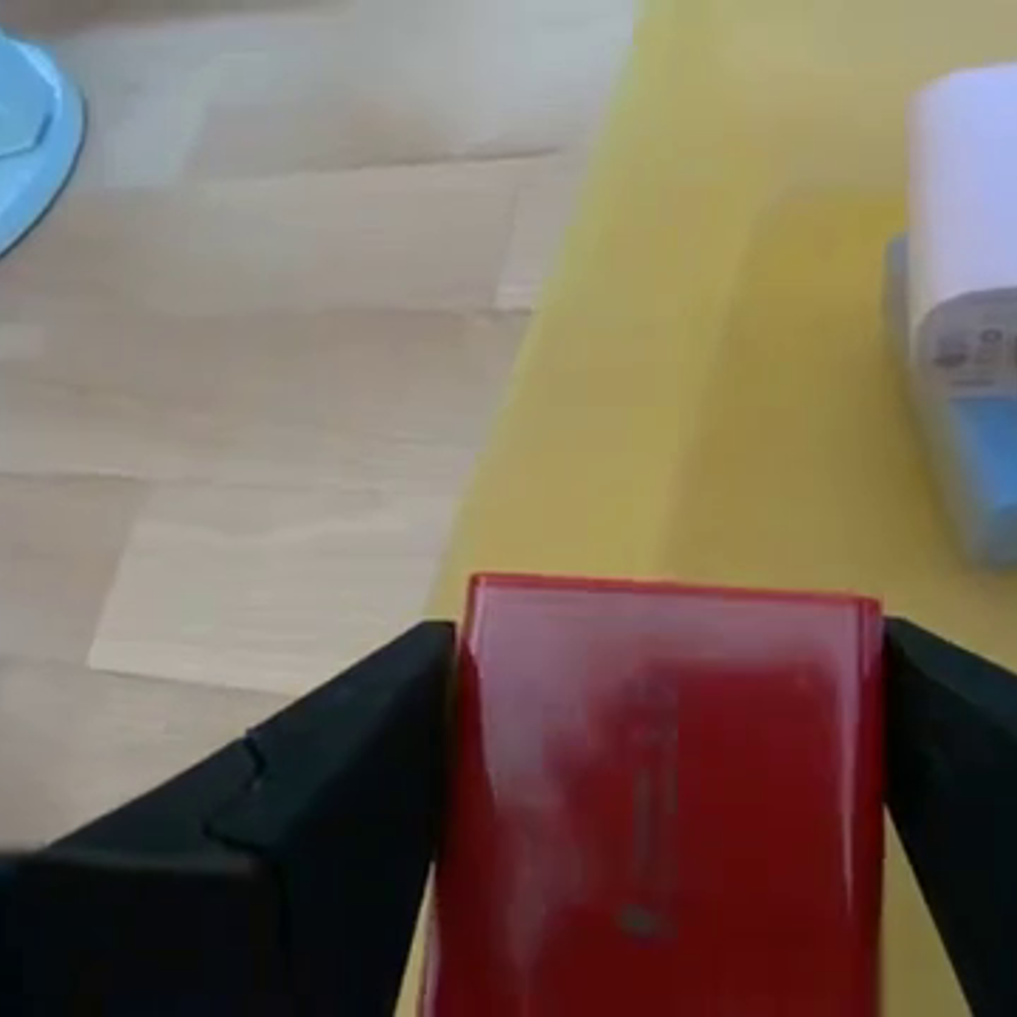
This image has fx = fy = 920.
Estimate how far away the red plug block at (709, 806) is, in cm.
8.8
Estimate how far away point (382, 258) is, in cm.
23.1
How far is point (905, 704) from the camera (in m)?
0.093
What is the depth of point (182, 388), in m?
0.230
